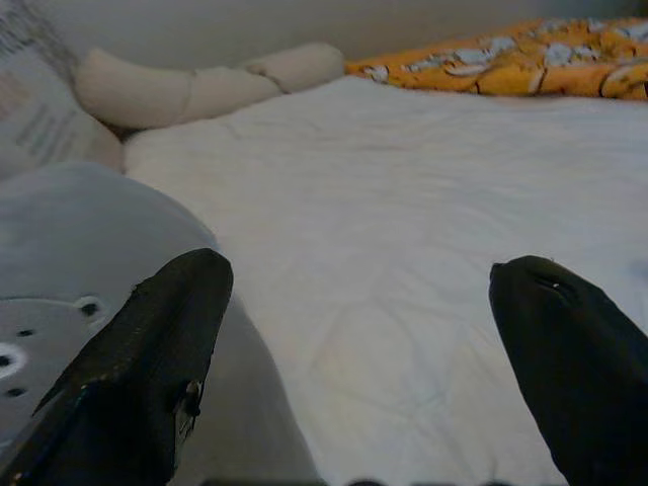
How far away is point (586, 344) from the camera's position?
6.8 centimetres

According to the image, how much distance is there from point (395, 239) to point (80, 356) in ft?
1.489

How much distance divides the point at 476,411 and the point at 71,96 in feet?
3.274

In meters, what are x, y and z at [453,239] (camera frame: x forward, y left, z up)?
(0.484, -0.146, 0.005)

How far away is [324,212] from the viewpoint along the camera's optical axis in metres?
0.587

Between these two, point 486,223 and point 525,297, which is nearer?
point 525,297

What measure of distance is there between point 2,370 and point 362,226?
418 mm

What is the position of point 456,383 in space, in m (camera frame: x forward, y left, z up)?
(0.323, -0.100, -0.109)

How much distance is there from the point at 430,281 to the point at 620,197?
0.290 m

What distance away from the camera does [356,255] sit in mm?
483

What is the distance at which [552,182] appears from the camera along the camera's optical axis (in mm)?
565

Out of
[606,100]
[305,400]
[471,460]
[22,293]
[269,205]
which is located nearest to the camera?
[22,293]

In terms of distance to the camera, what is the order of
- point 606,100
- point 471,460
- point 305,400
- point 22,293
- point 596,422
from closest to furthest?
point 596,422, point 22,293, point 471,460, point 305,400, point 606,100

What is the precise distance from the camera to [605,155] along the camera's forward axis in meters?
0.609

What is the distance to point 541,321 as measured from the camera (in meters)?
0.080

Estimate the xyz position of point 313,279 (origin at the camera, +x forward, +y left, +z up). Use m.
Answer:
(0.453, 0.016, -0.039)

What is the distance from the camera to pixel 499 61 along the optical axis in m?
1.119

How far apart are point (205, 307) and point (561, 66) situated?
3.227ft

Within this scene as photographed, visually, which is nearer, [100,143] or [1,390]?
[1,390]

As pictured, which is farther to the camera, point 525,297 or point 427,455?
point 427,455

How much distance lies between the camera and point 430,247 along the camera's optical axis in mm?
476

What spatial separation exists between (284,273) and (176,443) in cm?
39.8

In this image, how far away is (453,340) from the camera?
0.357 meters
